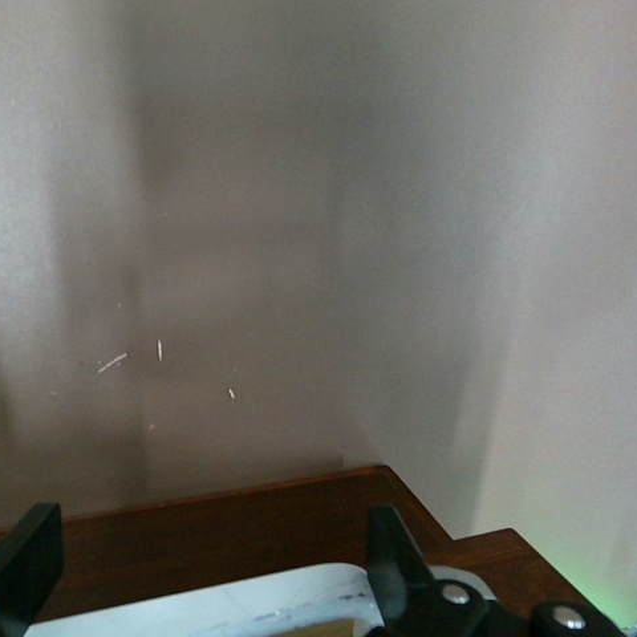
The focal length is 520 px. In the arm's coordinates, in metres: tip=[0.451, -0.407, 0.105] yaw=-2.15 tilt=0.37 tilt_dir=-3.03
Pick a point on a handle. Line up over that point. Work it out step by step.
Handle: at (215, 607)
Going straight down, the gripper lands at: (172, 369)
Offset right in the picture ≈ -0.001 m
Offset up in the picture ≈ -0.042 m
Picture right, in the arm's axes = (cos(yaw), sin(yaw)) = (cos(-2.15), sin(-2.15)) = (-0.547, -0.837)
Picture up, in the arm's axes = (-sin(yaw), cos(yaw)) = (0.837, -0.547)
Move = offset right × picture right + offset up × picture up = -0.001 × (-0.547, -0.837) + (-0.042) × (0.837, -0.547) = (-0.035, 0.024) m
New position = tip + move = (0.451, -0.407) + (-0.035, 0.024) = (0.416, -0.383) m
Length of the move = √((-0.035)² + 0.024²) = 0.042 m
Lined up to begin with (within 0.02 m)? 0.042 ≥ 0.02, so no
